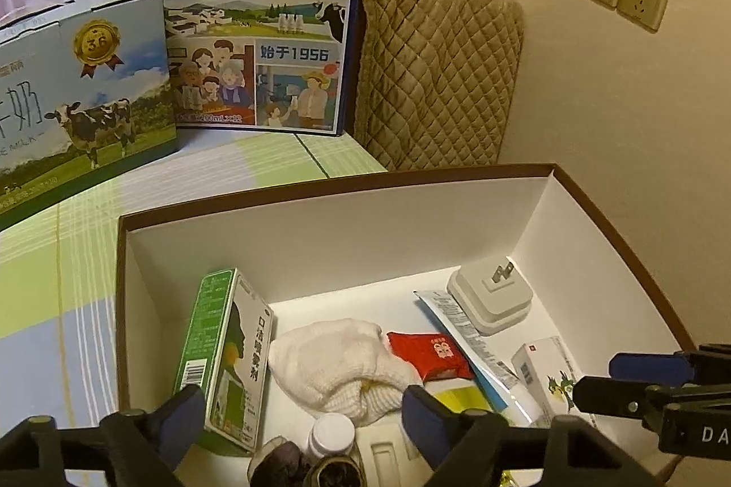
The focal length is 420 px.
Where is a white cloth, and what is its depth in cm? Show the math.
Location: (327, 364)
Endpoints: (299, 404), (381, 335)
Size in pixels = sqrt((381 - 299)**2 + (404 - 335)**2) = 107 px
True size ~ 7.1 cm
Distance = focal length * true size / size in pixels = 420 * 7.1 / 107 = 27.9 cm
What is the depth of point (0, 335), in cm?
31.0
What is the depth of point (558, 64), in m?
0.615
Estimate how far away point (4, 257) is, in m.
0.363
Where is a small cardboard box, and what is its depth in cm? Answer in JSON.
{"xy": [34, 111], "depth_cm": 32.5}
